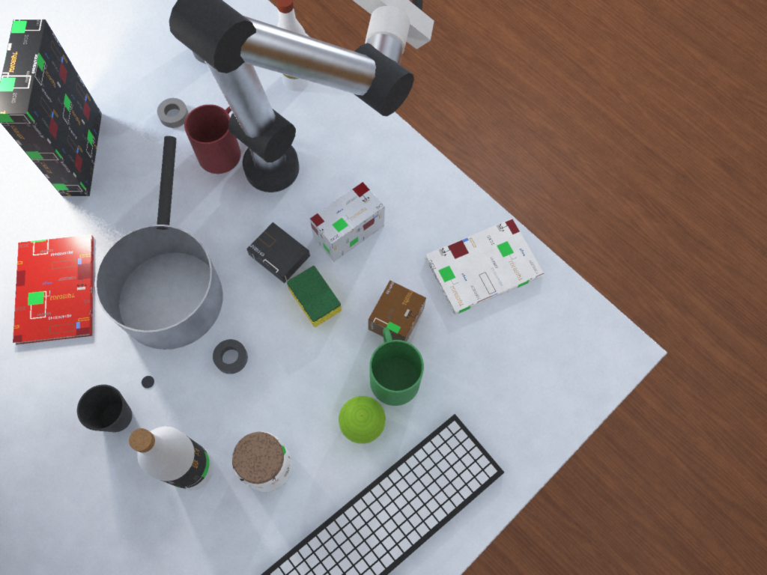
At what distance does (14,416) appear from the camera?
1.288 m

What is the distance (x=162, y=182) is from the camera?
131.3 centimetres

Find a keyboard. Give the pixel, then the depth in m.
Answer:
(397, 508), 1.226 m

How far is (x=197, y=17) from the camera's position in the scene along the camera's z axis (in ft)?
3.310

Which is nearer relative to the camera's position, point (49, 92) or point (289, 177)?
point (49, 92)

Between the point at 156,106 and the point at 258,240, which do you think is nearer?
the point at 258,240

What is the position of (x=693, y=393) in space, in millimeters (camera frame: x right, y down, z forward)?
(935, 320, 2212)

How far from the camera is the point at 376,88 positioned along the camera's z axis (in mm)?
1181

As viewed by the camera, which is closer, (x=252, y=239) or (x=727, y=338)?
(x=252, y=239)

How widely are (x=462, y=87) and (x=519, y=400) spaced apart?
1.575 m

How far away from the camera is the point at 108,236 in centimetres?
141.4

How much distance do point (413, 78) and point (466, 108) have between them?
1396mm

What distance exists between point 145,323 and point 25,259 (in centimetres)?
26.8

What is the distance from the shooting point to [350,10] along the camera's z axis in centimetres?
270.9

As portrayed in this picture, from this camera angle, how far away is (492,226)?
1.416m

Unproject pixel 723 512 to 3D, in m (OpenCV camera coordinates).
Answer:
(0.971, 0.642, 2.090)

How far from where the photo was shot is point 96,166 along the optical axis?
1.469 m

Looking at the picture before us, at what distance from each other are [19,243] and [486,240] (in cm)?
88.8
